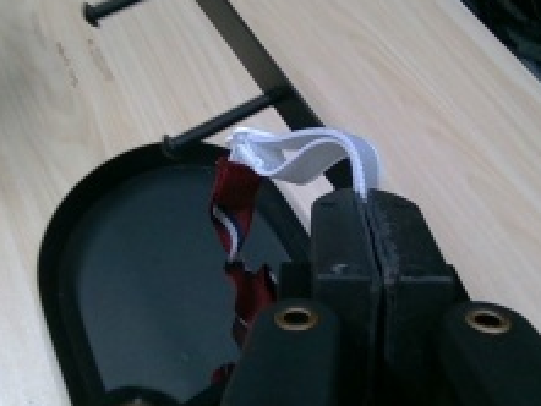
<question>Of the peg at (223, 118) and the surface at (67, 265), which is a longer way from the camera?</question>
<answer>The surface at (67, 265) is further.</answer>
<question>Where along the depth axis is the surface at (62, 341), counting from the camera?</question>
<answer>31.4cm, roughly.</answer>
<question>need distance the peg at (223, 118) to the surface at (177, 40)</question>
<answer>Roughly 29.7cm.</answer>
<question>In the actual world, the surface at (363, 292) is how far from the surface at (483, 138)?</question>
<answer>~35.7cm</answer>
<question>camera to the surface at (363, 292) distance pls</question>
<answer>It's 7.7cm away.</answer>
<question>Estimate how far from the lens the surface at (429, 74) is.</question>
<answer>The camera is 42.5cm from the surface at (429, 74).</answer>
